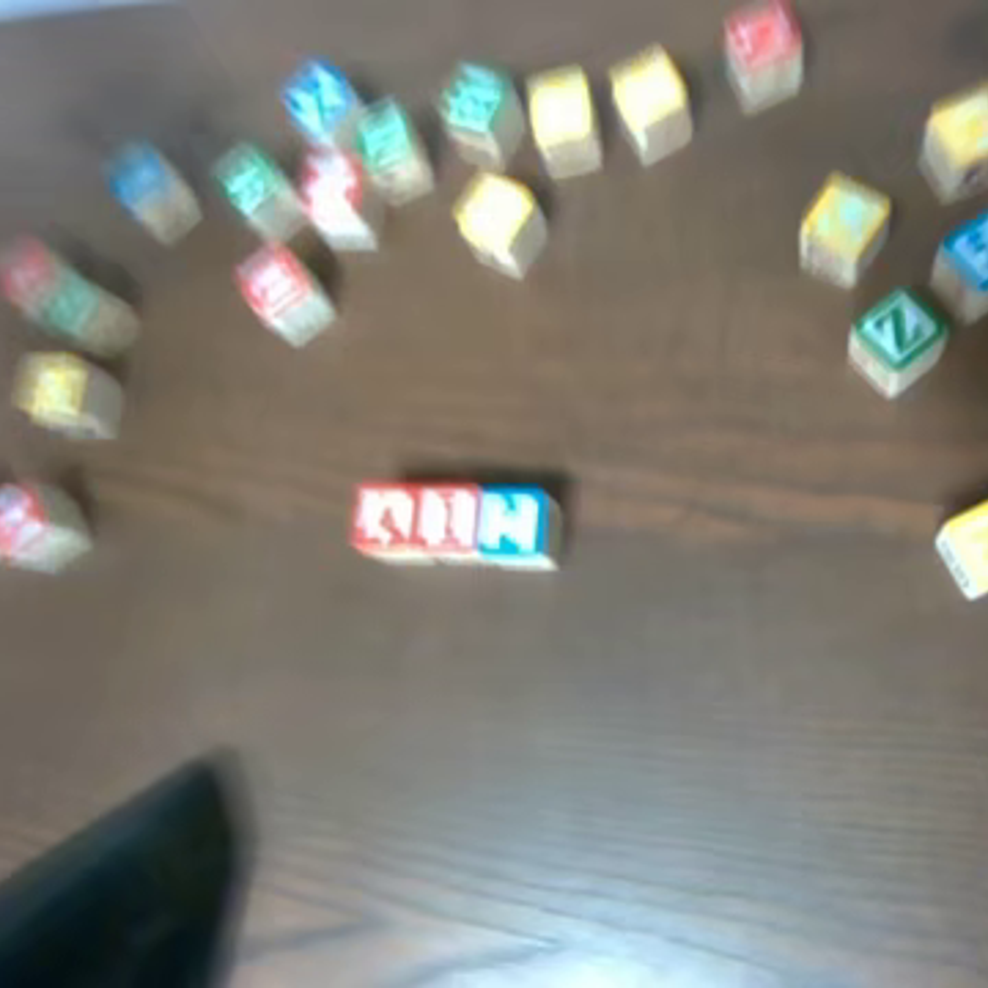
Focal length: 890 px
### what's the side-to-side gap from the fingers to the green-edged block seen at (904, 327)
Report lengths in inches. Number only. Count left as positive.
-4.8

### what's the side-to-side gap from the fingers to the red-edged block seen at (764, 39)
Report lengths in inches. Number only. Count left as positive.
-2.7

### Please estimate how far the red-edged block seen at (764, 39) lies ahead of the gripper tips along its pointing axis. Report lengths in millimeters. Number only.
410

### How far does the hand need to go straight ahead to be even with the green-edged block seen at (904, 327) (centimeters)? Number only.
30.4

